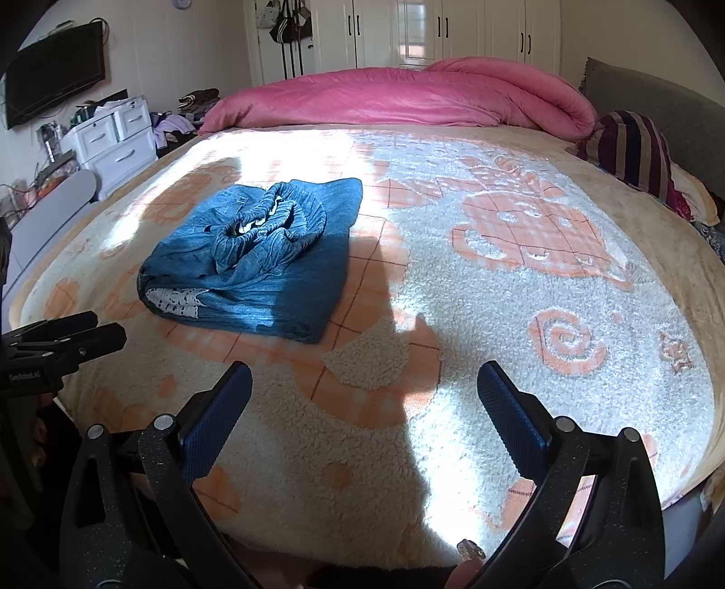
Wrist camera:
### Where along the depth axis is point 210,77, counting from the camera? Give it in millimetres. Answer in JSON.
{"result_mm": 1858}

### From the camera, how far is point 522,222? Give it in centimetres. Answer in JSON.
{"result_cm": 30.0}

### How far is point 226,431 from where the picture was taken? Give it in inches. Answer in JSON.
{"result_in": 3.1}

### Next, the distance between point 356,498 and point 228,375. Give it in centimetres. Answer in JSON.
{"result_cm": 9.7}

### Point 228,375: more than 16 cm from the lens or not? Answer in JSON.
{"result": false}

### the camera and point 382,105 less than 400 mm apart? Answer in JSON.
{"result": false}

